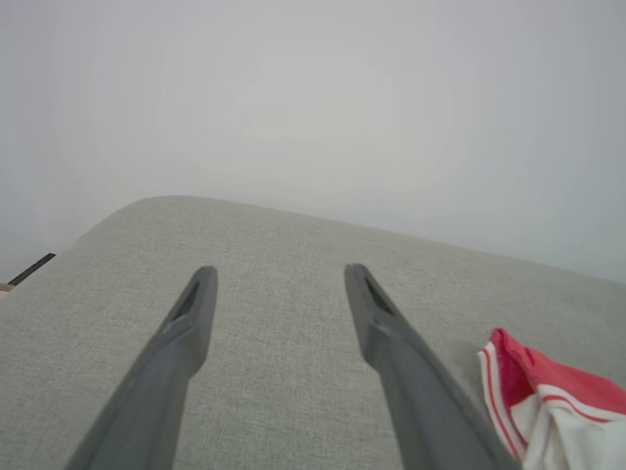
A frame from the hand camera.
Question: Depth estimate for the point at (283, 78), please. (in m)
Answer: 0.511

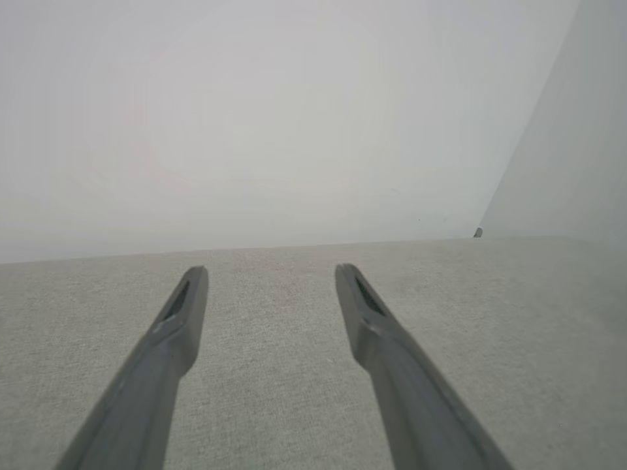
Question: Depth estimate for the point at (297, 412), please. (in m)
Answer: 0.211

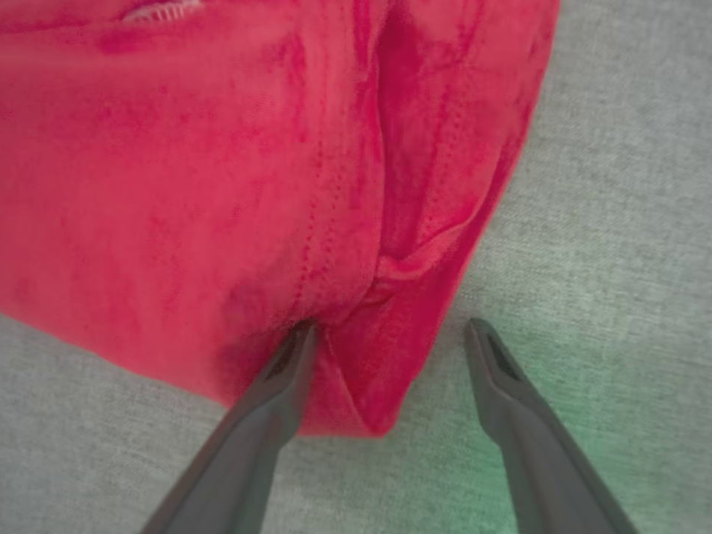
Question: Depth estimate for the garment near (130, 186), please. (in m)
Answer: 0.111

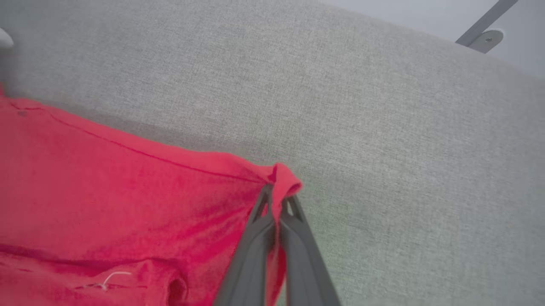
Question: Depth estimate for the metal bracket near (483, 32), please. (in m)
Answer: 0.377

